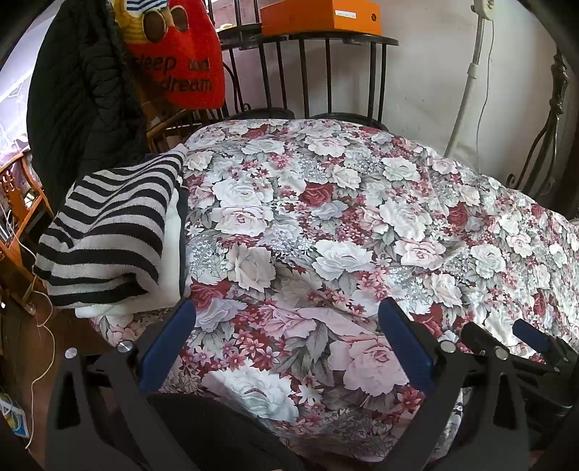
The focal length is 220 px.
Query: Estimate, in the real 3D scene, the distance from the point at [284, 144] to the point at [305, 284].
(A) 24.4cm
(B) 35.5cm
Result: (B)
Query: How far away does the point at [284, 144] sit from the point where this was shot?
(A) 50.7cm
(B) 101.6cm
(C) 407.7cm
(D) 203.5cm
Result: (A)
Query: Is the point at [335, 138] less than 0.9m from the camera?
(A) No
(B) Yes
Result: (B)
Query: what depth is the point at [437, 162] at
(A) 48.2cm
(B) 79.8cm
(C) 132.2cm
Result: (A)
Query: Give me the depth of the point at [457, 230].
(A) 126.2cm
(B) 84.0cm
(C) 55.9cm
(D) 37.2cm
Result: (D)
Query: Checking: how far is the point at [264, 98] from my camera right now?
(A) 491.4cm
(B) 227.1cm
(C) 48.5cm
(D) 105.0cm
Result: (D)
